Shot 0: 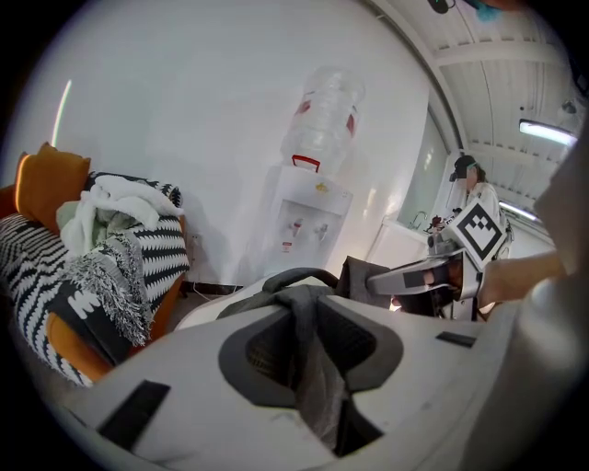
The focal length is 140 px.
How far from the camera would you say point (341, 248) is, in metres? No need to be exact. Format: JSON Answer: {"result_m": 1.01}
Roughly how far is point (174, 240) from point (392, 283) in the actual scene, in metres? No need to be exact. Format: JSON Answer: {"result_m": 0.61}
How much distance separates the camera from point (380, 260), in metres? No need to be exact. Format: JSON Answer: {"result_m": 1.07}
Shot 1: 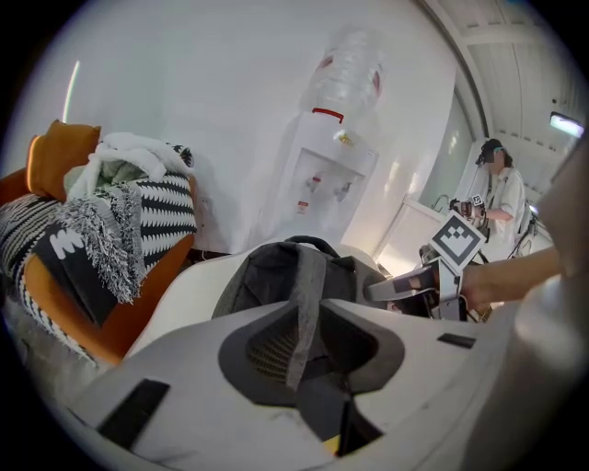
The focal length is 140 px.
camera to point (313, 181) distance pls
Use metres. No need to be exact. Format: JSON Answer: {"result_m": 0.39}
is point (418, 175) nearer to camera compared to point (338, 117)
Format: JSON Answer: {"result": false}
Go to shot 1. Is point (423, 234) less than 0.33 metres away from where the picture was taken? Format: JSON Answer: {"result": false}
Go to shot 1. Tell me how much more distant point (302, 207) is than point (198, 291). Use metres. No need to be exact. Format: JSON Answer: {"result_m": 0.22}
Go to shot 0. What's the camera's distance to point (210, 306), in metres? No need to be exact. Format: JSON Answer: {"result_m": 0.28}
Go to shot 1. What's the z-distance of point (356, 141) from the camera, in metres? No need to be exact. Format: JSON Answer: {"result_m": 0.35}
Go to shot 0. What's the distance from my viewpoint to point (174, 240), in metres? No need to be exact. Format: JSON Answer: {"result_m": 0.39}
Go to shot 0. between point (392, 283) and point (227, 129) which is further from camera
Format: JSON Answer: {"result": "point (227, 129)"}
